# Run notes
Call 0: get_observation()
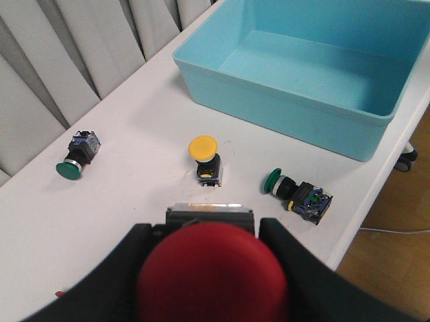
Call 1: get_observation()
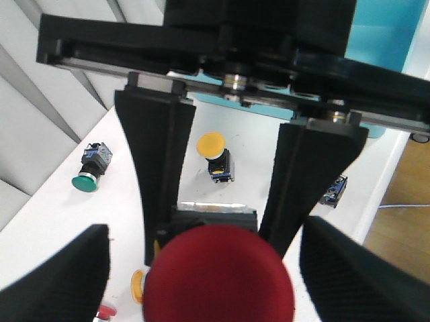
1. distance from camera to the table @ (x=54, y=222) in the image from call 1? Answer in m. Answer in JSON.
{"value_m": 0.504}
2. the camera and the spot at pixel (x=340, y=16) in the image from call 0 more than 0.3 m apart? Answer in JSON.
{"value": true}
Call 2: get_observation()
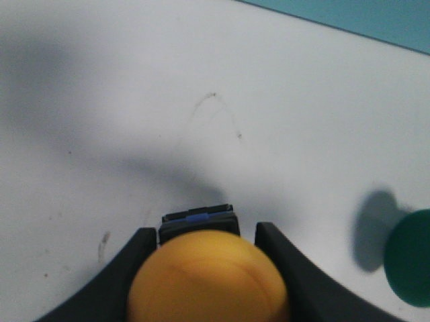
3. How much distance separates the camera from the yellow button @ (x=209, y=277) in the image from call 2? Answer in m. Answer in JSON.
{"value_m": 0.069}
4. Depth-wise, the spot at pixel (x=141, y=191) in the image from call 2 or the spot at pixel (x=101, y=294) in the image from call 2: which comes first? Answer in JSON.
{"value": "spot at pixel (x=101, y=294) in the image from call 2"}
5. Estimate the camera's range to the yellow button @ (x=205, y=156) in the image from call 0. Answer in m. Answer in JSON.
{"value_m": 0.402}
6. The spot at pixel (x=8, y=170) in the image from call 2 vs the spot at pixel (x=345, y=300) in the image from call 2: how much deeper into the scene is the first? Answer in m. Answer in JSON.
{"value_m": 0.088}
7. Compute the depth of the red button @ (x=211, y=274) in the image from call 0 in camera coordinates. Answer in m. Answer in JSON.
{"value_m": 0.074}
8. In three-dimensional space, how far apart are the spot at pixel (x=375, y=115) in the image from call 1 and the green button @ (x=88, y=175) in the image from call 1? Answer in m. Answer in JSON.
{"value_m": 0.451}
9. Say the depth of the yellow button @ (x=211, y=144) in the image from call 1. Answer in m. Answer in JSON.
{"value_m": 0.411}
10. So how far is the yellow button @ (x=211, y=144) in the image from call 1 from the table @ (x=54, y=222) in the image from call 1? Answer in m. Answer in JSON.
{"value_m": 0.282}
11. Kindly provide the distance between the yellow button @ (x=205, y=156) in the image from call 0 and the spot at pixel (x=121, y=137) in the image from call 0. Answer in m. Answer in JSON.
{"value_m": 0.204}
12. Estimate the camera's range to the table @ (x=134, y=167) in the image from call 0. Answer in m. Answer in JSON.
{"value_m": 0.505}
